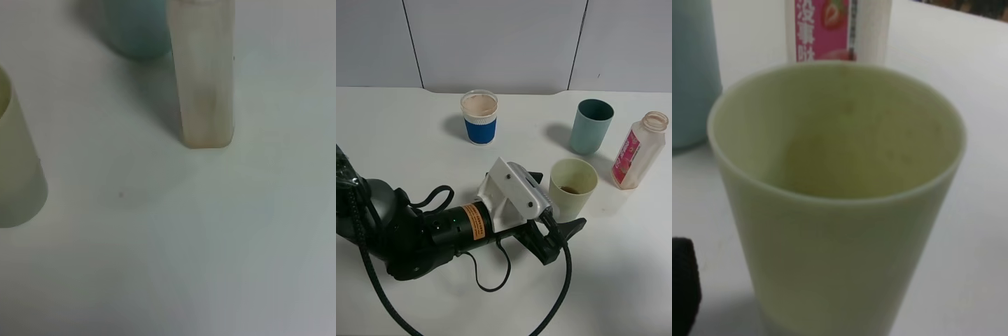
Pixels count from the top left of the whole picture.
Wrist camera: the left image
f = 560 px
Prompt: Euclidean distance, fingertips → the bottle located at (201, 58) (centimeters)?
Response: Approximately 23.3 cm.

